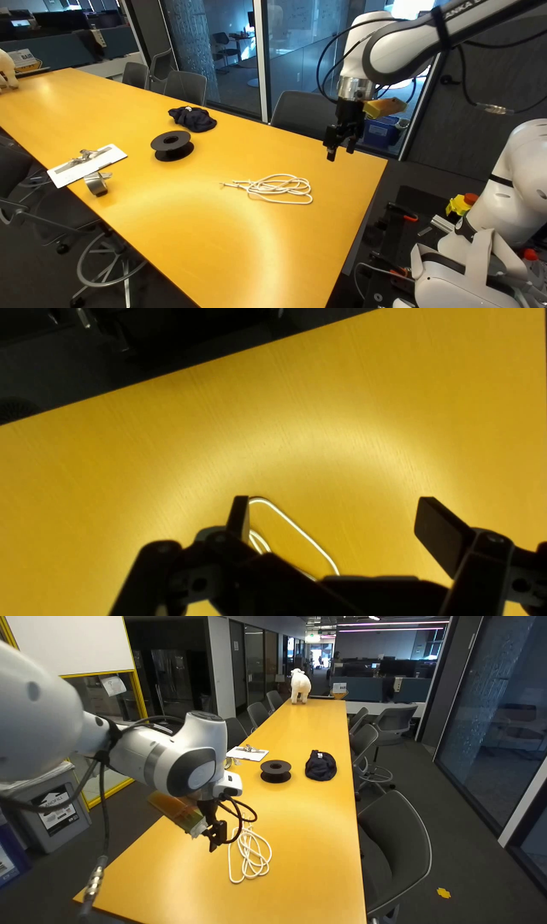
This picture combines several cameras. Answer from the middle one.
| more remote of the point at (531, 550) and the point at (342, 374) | point at (531, 550) |
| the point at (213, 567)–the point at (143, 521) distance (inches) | 13.7 |
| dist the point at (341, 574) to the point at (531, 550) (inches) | 13.4 |
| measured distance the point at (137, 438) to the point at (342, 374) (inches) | 10.9 |
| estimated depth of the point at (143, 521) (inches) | 16.6 |
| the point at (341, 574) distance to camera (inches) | 19.6 |
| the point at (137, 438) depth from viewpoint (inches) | 15.4 |
